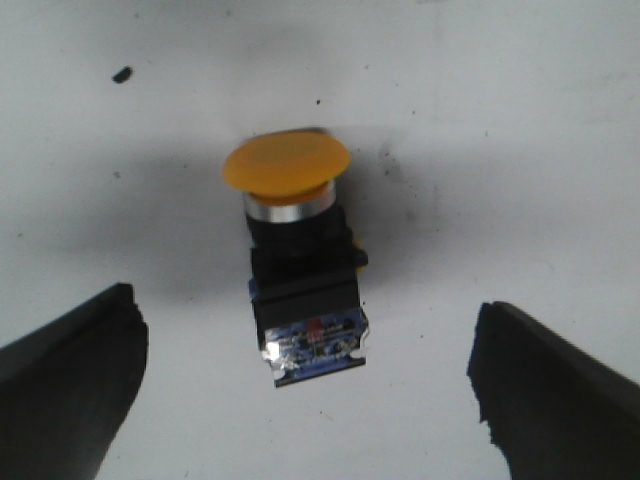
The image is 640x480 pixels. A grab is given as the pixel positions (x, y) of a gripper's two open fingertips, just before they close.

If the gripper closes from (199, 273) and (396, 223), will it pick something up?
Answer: Yes

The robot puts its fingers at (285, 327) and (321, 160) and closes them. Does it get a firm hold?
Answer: No

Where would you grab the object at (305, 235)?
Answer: [[211, 266], [388, 231]]

